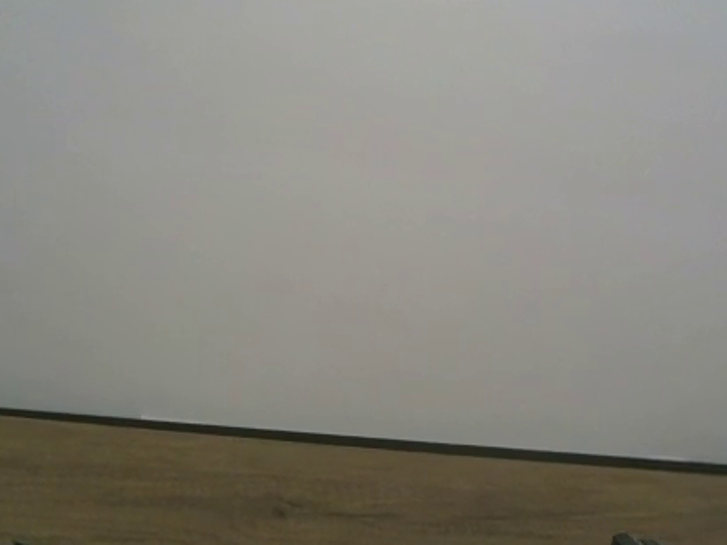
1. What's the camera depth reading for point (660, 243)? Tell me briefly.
64.9 centimeters.
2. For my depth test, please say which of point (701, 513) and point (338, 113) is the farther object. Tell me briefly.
Farther: point (701, 513)
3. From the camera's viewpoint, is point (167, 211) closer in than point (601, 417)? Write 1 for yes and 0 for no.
1
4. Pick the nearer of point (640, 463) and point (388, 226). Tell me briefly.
Should be point (388, 226).
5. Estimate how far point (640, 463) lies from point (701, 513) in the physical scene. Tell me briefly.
Close to 8.4 centimeters.
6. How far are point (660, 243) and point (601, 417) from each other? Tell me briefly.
Estimated: 19.8 centimeters.
